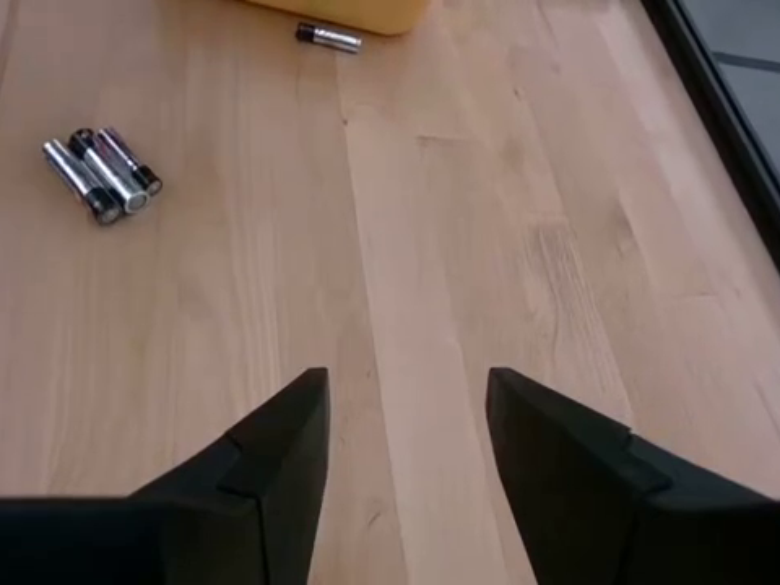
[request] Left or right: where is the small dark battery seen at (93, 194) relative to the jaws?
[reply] left
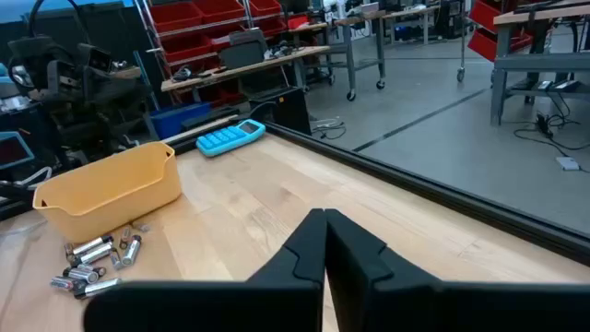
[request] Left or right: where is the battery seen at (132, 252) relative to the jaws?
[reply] left
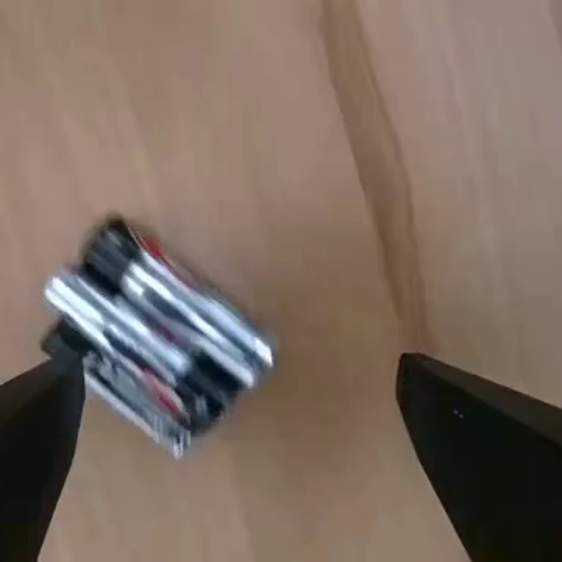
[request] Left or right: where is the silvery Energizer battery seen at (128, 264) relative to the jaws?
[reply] left
